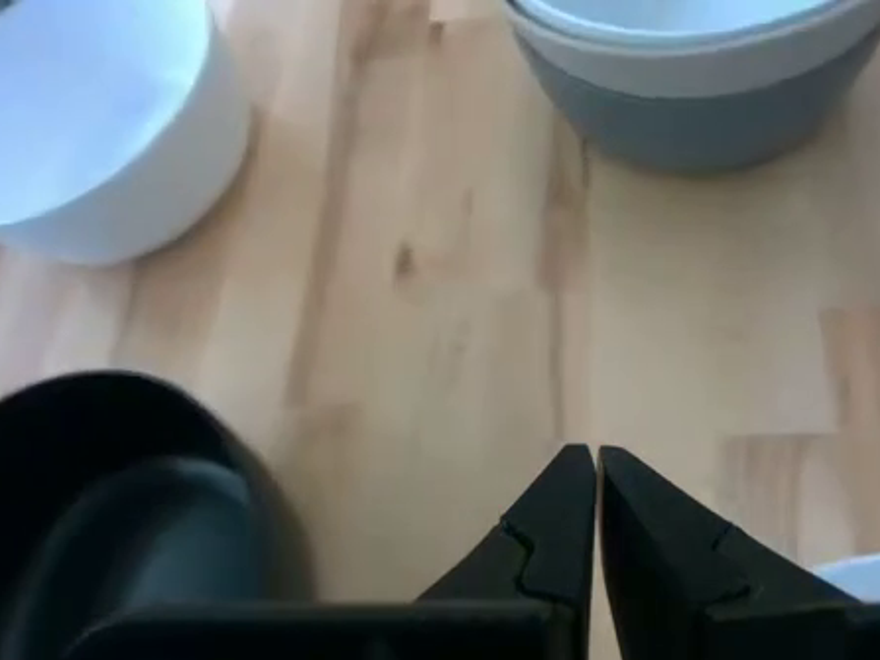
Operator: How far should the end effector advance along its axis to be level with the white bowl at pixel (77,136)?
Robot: Around 28 centimetres
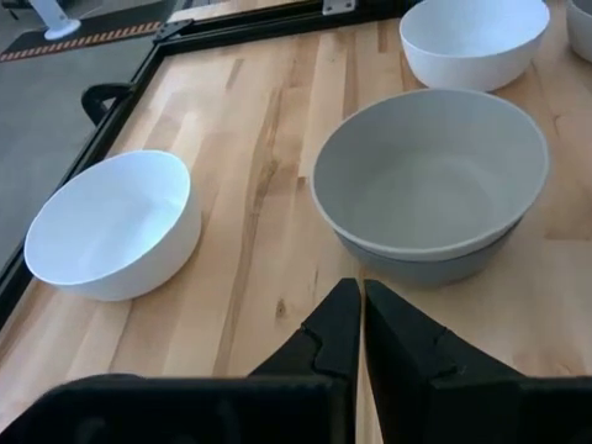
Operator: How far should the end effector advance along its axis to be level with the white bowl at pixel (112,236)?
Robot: Around 29 centimetres
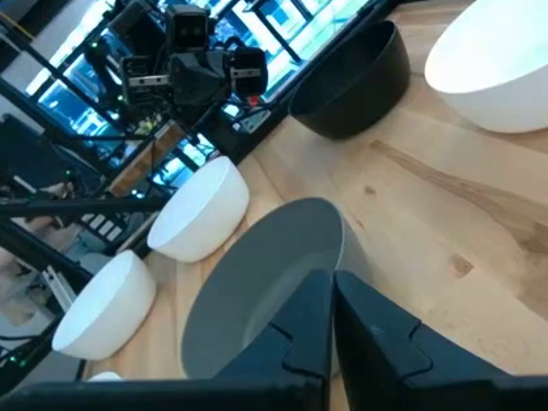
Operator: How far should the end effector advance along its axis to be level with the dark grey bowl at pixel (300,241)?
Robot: Around 23 centimetres
